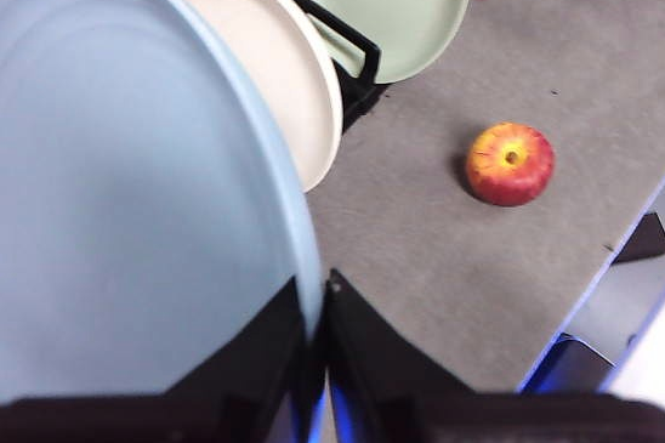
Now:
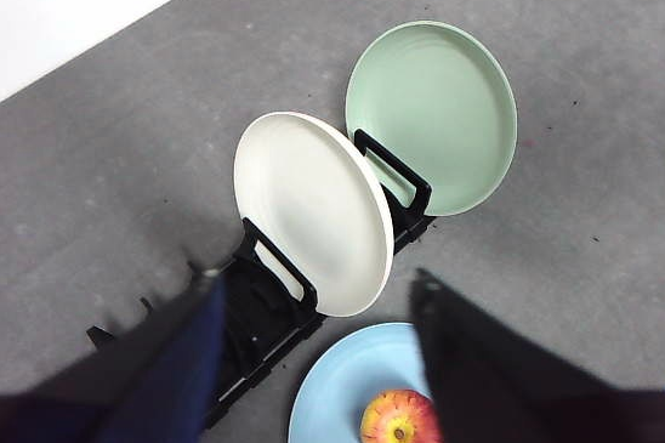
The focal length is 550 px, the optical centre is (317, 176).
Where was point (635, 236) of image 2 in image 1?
[594, 85]
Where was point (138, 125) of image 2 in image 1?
hidden
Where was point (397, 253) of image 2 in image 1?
[348, 127]
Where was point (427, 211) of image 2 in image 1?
[378, 79]
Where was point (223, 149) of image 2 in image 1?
hidden
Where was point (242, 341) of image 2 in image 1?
hidden
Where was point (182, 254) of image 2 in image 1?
hidden
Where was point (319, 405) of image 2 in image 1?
hidden
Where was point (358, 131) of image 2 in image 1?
out of view
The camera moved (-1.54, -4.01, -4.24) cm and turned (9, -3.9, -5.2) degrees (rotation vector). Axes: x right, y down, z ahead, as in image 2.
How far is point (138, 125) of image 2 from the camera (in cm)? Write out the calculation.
Match in image 1: hidden, so can't triangulate
Depth by eye ≈ 71.5 cm
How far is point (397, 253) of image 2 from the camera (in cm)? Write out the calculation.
Match in image 1: (348, 127)
Lens distortion: small
Corrected for the turn = (348, 127) rotated by (-9, 3.9, 5.2) degrees = (386, 218)
Parallax in y = 218 − 253 = -35 px
Pixels from centre = 218 − 176 = 42 px
Depth = (focal length × move down − pixels from centre × move ahead) ÷ parallax = (550 × (-4.01) − 42 × (-4.24)) ÷ (-35) = (-2205.5 − (-178.08)) ÷ (-35) = -2027.42 ÷ (-35) = 57.9 cm
